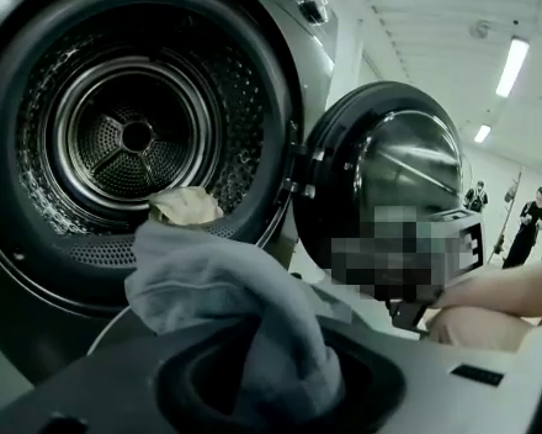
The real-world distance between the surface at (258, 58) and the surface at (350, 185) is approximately 24.4 cm.
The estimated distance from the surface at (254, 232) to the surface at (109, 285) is 25.2 cm.
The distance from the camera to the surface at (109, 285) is 19.1 cm.
